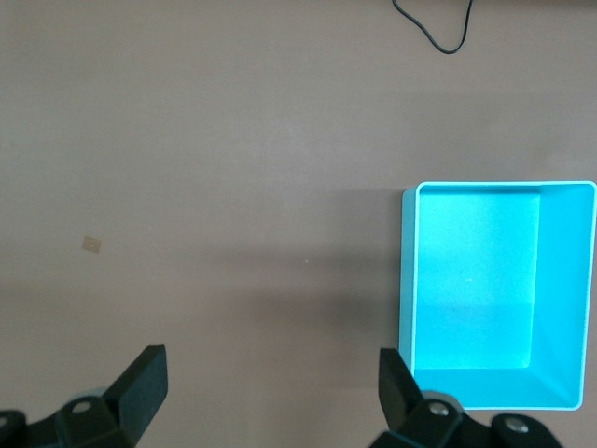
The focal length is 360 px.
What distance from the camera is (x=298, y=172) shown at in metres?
0.574

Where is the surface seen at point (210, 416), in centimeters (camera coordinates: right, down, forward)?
(-15.5, 32.8, 61.4)

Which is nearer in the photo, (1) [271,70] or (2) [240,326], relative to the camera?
(1) [271,70]

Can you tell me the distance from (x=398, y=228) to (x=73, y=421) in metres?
0.533

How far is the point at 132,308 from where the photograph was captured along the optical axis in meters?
0.598

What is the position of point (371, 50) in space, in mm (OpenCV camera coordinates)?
(110, -270, 556)

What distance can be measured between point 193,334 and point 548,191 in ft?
2.007

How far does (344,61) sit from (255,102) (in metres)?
0.153

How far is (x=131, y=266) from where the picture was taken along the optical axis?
59.1 centimetres

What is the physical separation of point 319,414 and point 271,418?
0.268 ft

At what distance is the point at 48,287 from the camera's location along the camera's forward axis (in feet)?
1.953

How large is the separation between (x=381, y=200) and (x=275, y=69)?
0.863ft

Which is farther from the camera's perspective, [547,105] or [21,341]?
[21,341]

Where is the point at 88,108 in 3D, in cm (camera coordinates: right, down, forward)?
(-33.7, -18.5, 56.7)

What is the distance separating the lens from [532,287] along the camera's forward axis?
1.936 feet

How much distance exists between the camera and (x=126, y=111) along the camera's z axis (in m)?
0.567

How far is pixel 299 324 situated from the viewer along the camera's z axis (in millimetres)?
598

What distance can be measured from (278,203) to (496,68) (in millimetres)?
400

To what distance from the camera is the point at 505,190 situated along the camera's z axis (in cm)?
57.4

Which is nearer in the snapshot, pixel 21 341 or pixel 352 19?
pixel 352 19

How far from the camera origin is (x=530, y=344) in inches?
23.57
